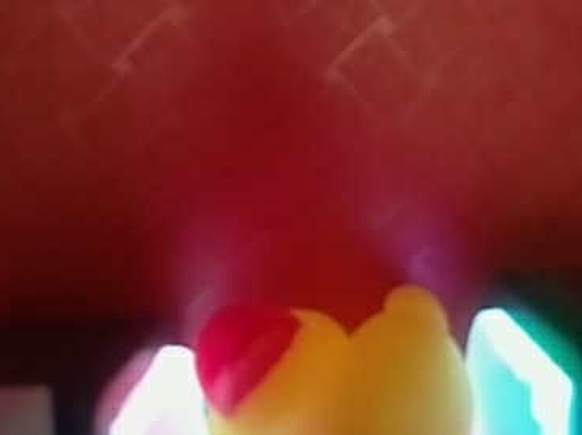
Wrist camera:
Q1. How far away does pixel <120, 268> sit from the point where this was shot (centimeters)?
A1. 7.1 centimeters

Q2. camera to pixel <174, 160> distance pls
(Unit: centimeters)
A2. 6.7 centimeters

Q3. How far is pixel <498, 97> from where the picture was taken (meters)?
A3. 0.066 meters

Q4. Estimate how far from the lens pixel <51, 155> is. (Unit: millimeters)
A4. 66 millimeters

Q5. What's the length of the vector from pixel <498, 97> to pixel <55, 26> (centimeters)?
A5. 5.6 centimeters

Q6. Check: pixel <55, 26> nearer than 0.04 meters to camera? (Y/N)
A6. N

